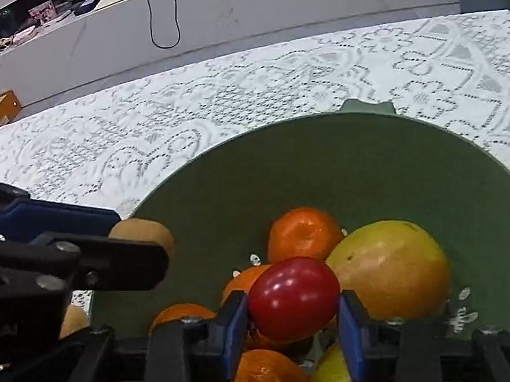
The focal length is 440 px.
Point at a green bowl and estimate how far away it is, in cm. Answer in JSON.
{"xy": [373, 165], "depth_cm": 23.9}
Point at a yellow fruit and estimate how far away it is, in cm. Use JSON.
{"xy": [395, 267], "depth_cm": 18.4}
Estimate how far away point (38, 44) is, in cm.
162.2
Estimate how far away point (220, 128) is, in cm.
41.2
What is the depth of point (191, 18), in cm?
159.8
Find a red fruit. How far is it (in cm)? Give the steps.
Location: (295, 298)
Edge pixels: (255, 324), (332, 273)
Size in the image = √((332 - 255)² + (324 - 273)²) = 92 px
Real size ≈ 3.1 cm
Depth = focal length · real size / size in the image = 440 · 3.1 / 92 = 14.8 cm
